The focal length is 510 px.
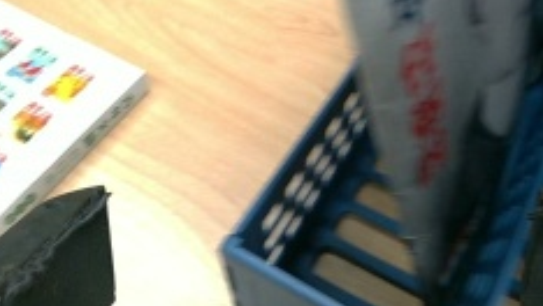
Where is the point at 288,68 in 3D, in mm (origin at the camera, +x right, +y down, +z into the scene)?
(12, -56, 338)

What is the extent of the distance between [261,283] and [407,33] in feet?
0.31

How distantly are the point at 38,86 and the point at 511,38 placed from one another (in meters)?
0.26

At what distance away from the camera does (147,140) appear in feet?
1.00

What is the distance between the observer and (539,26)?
245 millimetres

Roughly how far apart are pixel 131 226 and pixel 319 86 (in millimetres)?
145

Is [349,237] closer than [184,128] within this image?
Yes

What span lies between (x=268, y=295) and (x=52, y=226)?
0.368ft

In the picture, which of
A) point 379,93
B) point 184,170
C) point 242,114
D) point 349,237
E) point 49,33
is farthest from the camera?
point 49,33

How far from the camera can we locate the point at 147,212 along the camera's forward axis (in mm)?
277

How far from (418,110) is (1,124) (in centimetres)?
24.7

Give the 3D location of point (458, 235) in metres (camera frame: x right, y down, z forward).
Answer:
(0.079, 0.035, 0.211)

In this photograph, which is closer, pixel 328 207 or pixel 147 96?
pixel 328 207

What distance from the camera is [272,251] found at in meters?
0.22

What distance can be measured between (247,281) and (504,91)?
5.34 inches

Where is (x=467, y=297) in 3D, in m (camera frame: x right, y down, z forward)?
(0.083, 0.062, 0.211)

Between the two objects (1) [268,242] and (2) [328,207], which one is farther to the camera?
(2) [328,207]

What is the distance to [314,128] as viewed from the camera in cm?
19.7

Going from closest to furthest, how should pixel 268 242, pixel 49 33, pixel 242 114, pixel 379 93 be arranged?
pixel 379 93
pixel 268 242
pixel 242 114
pixel 49 33

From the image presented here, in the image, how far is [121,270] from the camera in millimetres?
257

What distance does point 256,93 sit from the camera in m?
0.33

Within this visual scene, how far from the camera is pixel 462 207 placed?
20.5 cm

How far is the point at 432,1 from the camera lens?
141 mm
